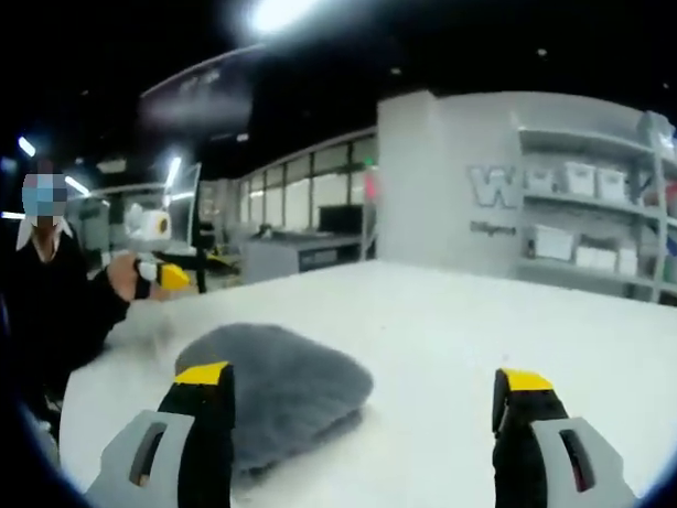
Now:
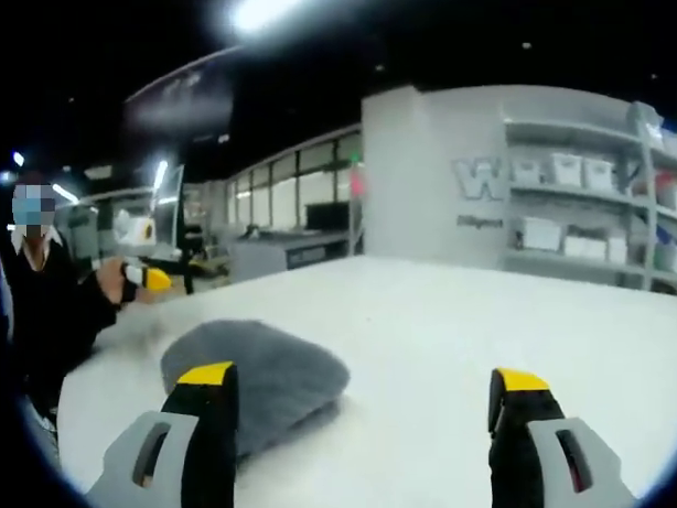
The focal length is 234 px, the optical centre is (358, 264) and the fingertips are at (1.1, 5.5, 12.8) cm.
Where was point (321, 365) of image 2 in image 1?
[345, 374]
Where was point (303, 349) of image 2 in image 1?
[326, 357]
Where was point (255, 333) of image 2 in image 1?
[274, 338]
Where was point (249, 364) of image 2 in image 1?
[269, 370]
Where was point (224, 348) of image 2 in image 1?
[238, 352]
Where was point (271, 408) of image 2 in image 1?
[293, 416]
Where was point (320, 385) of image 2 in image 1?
[342, 393]
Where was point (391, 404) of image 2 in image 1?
[411, 413]
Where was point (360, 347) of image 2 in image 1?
[375, 355]
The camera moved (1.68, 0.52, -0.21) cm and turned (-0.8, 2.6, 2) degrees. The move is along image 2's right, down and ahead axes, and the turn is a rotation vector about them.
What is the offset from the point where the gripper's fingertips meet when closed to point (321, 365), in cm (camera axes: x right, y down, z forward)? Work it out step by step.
In image 1: (345, 374)
Lens distortion: too large to triangulate
Depth ≈ 21.2 cm
Right of the camera ≈ -3.7 cm
Down from the camera ≈ 9.9 cm
Offset = (right, down, depth) − fingertips = (-3.7, 9.9, 21.2) − (1.1, 5.5, 12.8) = (-4.8, 4.4, 8.4) cm
Would the fingertips close on that exact spot? no
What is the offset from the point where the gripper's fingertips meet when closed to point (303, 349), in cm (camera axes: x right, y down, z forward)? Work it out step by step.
In image 1: (326, 357)
Lens distortion: too large to triangulate
Depth ≈ 23.6 cm
Right of the camera ≈ -6.0 cm
Down from the camera ≈ 9.2 cm
Offset = (right, down, depth) − fingertips = (-6.0, 9.2, 23.6) − (1.1, 5.5, 12.8) = (-7.1, 3.7, 10.8) cm
Would the fingertips close on that exact spot? no
